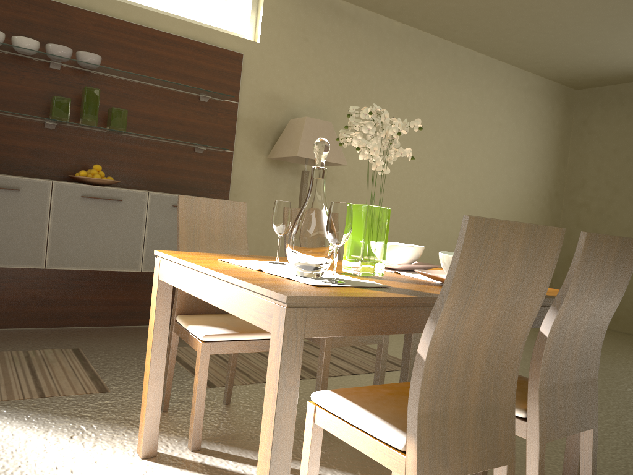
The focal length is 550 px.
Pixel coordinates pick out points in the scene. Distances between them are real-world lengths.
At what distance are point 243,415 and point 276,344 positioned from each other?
1.47 metres

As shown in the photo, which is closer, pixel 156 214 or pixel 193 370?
pixel 193 370

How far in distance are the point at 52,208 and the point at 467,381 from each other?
3044mm

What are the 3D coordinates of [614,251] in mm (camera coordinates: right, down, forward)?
(888, 42, 1636)

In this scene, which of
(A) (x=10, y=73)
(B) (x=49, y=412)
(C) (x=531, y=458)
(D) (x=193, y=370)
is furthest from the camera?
(A) (x=10, y=73)

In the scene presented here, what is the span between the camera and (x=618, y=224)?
21.7 feet

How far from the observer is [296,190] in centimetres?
496

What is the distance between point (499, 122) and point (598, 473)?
475cm

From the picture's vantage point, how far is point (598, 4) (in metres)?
4.59

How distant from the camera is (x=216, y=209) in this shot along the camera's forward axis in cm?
266

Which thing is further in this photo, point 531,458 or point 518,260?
point 531,458

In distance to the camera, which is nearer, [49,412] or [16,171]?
[49,412]

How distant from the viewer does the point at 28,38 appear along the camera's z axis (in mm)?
3473

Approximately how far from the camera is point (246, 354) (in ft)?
12.2

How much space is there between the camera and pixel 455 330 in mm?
1277

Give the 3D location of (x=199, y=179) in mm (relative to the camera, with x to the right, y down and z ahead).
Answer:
(-936, -464, 4405)

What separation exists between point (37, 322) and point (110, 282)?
1.81ft

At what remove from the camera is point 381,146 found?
1.96 m

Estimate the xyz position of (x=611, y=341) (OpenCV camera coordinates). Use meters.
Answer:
(3.12, 1.10, 5.80)

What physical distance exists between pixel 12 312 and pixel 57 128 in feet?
4.24

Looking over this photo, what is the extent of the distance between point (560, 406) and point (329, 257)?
84 centimetres

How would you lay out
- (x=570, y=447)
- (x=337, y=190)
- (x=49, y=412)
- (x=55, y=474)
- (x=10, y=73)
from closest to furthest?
(x=55, y=474)
(x=570, y=447)
(x=49, y=412)
(x=10, y=73)
(x=337, y=190)

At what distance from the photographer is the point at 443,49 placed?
5810mm
